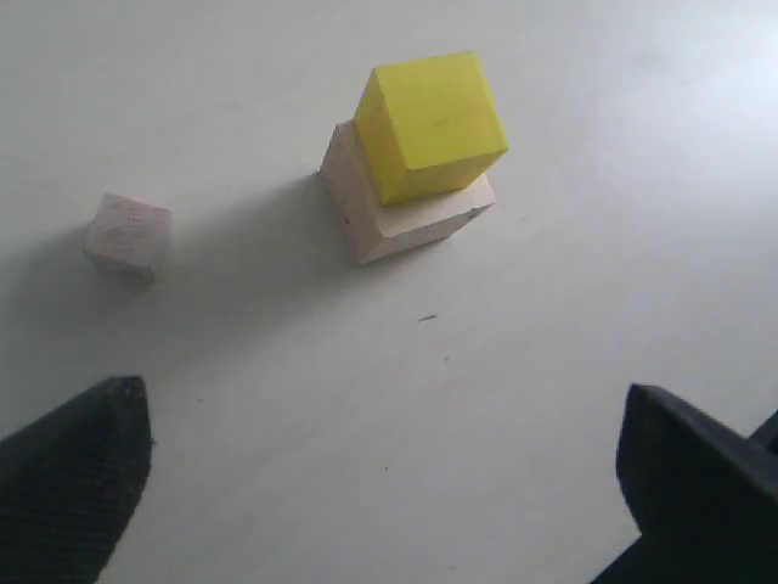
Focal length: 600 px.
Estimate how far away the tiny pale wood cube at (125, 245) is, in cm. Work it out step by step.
Actual span ≈ 4.3 cm
Endpoints: (117, 270), (140, 202)
Span in the image = √((140 − 117)² + (270 − 202)²) = 72 px
Depth = focal length × actual span ÷ span in the image = 600 × 4.3 ÷ 72 = 35.8 cm
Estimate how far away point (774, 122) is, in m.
0.56
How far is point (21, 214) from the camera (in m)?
0.38
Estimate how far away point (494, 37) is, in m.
0.51
